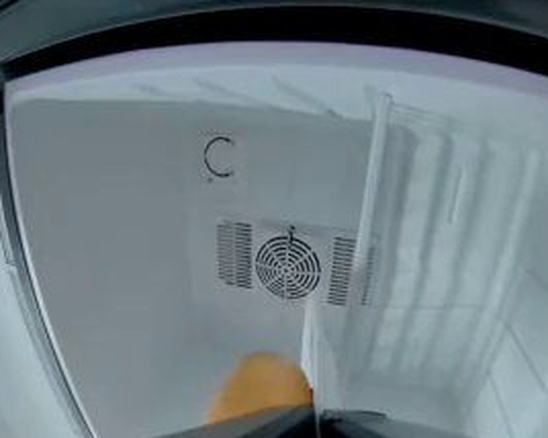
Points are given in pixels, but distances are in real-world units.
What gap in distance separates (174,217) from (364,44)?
306mm

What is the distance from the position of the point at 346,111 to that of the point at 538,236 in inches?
7.96

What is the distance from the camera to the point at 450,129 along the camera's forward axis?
0.258 metres

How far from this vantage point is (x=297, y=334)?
0.379 metres

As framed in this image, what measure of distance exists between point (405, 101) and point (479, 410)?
32.8 centimetres

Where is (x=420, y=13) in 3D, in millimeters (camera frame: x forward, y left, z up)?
(76, -40, 61)

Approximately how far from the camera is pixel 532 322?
0.653 feet

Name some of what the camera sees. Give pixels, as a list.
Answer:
- plate (315,348)

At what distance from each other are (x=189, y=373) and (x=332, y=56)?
1.361 ft

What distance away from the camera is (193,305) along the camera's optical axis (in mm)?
415

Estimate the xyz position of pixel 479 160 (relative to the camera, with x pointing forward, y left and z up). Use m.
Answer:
(0.259, -0.196, 0.061)

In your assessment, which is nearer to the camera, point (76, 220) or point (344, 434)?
point (344, 434)

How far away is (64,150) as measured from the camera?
210mm

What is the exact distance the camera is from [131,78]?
0.141 meters

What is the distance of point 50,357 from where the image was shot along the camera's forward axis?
227mm

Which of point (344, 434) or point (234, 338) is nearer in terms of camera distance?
point (344, 434)

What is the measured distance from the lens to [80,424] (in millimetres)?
251

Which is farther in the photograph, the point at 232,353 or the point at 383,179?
the point at 232,353
